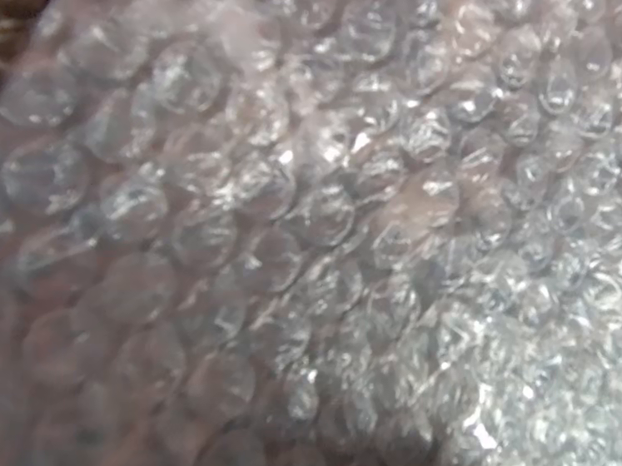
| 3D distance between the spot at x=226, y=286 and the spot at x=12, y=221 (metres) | 0.03 |
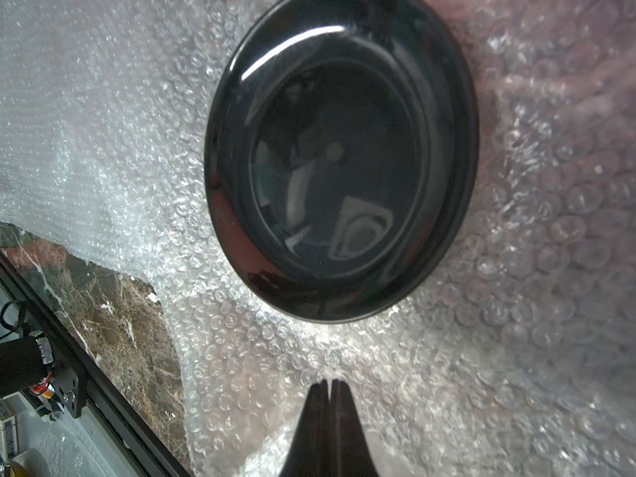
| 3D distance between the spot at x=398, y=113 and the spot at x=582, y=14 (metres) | 0.07 |
